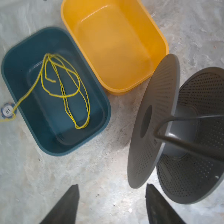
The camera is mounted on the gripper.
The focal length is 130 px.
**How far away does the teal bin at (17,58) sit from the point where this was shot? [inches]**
11 in

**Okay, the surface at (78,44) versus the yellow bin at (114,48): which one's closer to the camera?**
the surface at (78,44)

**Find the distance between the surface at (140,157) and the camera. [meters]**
0.16 m

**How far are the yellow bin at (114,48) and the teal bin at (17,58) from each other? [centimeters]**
23 cm

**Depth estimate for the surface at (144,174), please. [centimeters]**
13 cm

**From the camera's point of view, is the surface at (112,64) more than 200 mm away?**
yep

